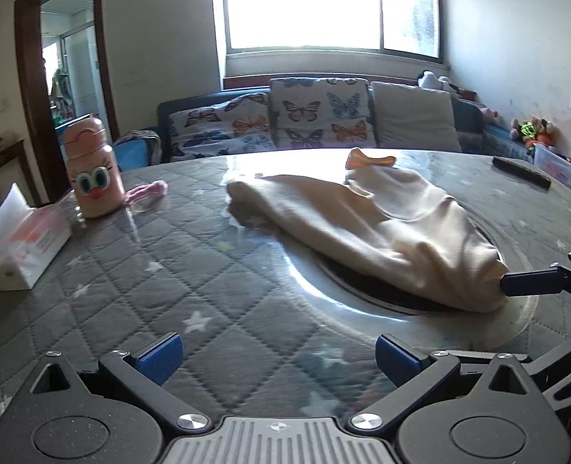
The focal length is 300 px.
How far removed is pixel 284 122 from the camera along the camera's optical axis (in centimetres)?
172.8

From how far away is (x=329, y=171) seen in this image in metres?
0.48

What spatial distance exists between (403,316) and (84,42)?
14.892 feet

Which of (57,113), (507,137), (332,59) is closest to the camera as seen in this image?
(507,137)

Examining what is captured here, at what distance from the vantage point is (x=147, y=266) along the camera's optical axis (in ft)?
0.96

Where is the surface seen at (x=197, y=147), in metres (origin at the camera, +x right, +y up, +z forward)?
(-0.498, 0.493, 1.624)

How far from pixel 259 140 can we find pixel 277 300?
5.142 ft

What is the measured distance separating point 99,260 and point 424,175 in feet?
1.64

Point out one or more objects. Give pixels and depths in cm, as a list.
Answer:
- crumpled cream cloth garment [378, 225]: 30.9 cm
- white tissue pack [25, 244]: 26.7 cm
- round worktop [205, 270]: 27.9 cm
- butterfly-print sofa [277, 122]: 173.5 cm
- pink cartoon-faced drinking bottle [94, 169]: 37.8 cm

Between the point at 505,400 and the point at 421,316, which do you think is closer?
the point at 505,400

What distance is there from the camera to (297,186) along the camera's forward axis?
0.38 metres

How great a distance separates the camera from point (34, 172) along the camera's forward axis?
1.86 metres

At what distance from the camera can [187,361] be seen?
18.9cm

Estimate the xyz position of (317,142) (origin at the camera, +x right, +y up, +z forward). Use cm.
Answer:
(19.0, 53.7, 173.5)

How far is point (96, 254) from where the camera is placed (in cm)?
32.0

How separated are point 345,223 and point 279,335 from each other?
0.517 ft

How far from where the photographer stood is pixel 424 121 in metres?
1.72

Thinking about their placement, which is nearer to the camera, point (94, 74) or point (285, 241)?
point (285, 241)
